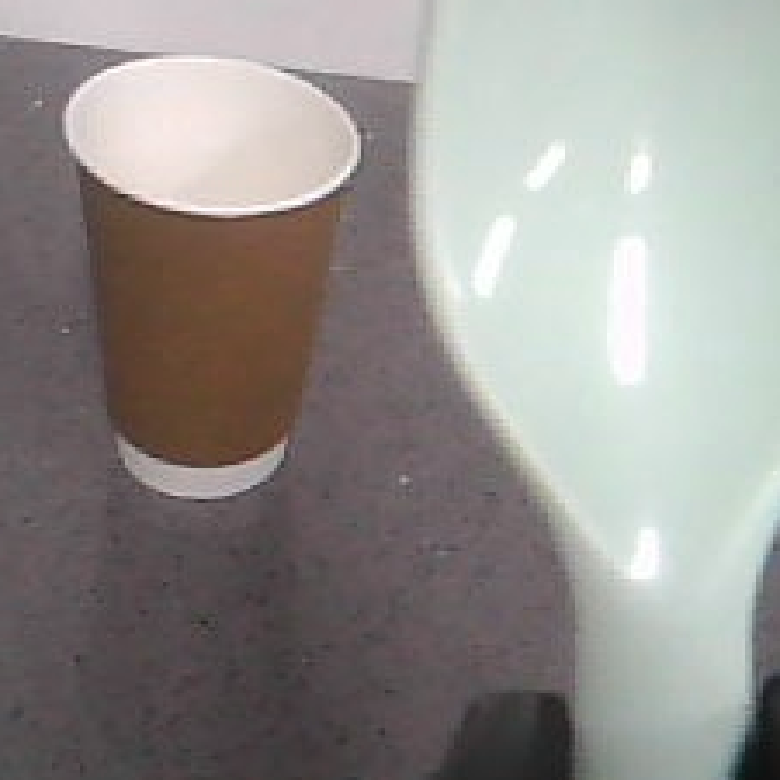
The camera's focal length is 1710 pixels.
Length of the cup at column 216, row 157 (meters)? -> 0.143 meters
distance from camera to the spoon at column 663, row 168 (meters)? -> 0.135 meters
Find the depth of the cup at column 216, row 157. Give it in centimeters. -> 57.5 centimeters
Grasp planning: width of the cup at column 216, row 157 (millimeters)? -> 74 millimeters
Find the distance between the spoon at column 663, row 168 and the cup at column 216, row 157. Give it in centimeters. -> 46.7 centimeters
